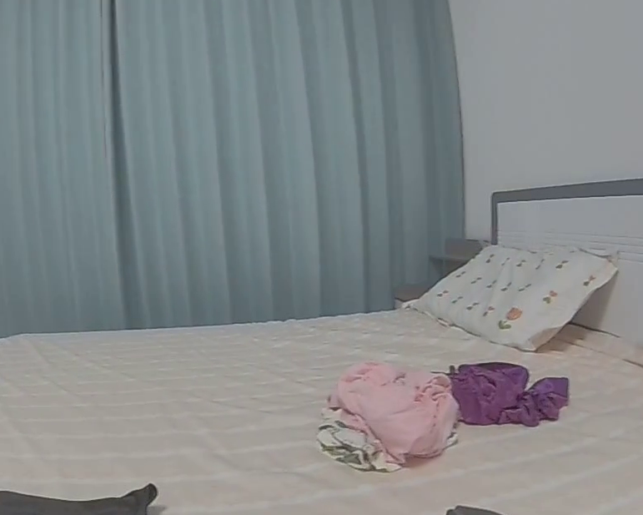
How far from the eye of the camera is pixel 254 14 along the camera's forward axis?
1.86 meters

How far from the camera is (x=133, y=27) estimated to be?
5.763 feet

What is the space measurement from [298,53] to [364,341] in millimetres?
1339

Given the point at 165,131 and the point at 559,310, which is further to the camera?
the point at 165,131

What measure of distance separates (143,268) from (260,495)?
150.3cm

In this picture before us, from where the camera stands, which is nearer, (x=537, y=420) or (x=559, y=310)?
(x=537, y=420)

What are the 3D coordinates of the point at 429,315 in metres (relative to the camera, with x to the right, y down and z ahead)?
(0.403, 0.209, 1.593)

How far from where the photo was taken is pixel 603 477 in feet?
1.76

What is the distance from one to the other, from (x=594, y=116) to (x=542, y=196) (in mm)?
336

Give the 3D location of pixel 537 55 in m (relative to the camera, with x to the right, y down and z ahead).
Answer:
(0.801, -0.734, 1.475)

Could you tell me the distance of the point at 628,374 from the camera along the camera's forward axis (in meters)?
0.91

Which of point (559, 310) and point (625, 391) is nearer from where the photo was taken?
point (625, 391)

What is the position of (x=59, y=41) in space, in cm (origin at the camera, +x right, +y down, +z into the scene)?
(-117.2, -105.3, 169.0)

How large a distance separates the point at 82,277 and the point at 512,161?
1909 millimetres

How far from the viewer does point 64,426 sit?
27.56 inches

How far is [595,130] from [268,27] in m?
1.40

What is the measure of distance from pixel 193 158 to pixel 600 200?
155.1 cm

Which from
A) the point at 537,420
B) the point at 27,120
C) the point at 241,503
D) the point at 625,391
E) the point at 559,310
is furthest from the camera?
the point at 27,120

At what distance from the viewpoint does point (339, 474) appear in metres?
0.59

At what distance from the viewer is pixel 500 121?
174.8 centimetres

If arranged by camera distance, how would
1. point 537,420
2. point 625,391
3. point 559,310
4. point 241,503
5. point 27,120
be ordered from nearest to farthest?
1. point 241,503
2. point 537,420
3. point 625,391
4. point 559,310
5. point 27,120

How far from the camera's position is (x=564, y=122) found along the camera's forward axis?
1387 millimetres

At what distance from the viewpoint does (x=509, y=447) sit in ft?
2.14
